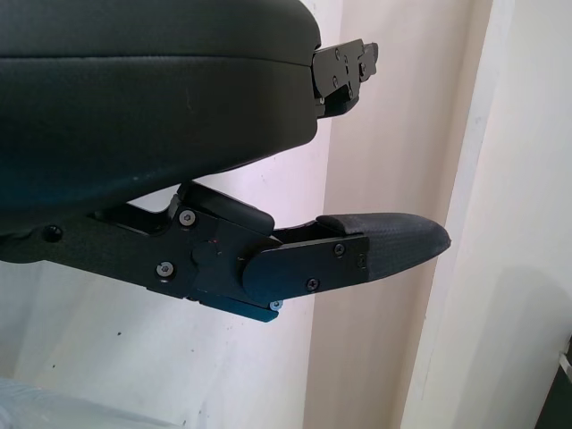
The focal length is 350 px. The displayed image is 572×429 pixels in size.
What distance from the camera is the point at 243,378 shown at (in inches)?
14.78

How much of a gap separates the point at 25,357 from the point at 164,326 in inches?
3.66

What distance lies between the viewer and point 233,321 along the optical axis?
1.097ft

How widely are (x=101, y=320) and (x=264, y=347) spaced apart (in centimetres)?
27.4

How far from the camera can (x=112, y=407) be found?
19.5cm

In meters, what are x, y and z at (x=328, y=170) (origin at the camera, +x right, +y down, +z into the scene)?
(0.081, -0.079, 0.659)

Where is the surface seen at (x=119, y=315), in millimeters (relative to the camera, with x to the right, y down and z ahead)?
(-93, 58, 195)

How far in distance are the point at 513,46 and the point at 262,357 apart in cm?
58.8

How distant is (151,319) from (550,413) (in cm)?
73.0

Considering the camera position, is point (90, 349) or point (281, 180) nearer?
point (90, 349)

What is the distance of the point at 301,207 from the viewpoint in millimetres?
513

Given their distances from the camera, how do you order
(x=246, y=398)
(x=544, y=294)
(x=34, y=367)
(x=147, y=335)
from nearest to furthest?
(x=34, y=367) → (x=147, y=335) → (x=246, y=398) → (x=544, y=294)

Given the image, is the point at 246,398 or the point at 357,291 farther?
the point at 357,291

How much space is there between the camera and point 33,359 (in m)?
0.151

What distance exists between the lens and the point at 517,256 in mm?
601

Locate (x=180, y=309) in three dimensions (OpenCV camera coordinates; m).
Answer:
(-0.074, 0.069, 0.250)

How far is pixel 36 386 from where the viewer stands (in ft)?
0.500

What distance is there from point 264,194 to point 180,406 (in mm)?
213

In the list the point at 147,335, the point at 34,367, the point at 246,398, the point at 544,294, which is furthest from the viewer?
the point at 544,294

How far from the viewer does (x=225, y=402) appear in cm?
34.0

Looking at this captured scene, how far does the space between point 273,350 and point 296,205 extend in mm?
198

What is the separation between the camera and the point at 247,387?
39.2 centimetres

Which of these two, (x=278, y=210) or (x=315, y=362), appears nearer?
(x=278, y=210)
